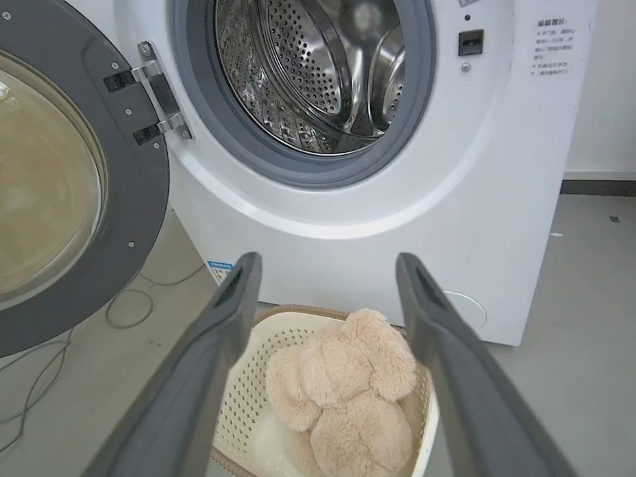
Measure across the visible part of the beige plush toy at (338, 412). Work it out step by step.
Real size ≈ 17.9 cm
Endpoints: (291, 429), (414, 387)
Apparent size = √((414 - 291)² + (429 - 387)²) = 130 px
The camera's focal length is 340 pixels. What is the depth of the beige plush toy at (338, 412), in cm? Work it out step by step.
Distance from the camera = focal length × real size / apparent size = 340 × 17.9 / 130 = 46.8 cm
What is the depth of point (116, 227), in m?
0.480
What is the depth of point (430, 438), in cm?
34.7
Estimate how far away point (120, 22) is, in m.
0.438
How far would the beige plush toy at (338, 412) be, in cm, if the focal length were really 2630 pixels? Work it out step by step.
Distance from the camera = focal length × real size / apparent size = 2630 × 17.9 / 130 = 362.1 cm
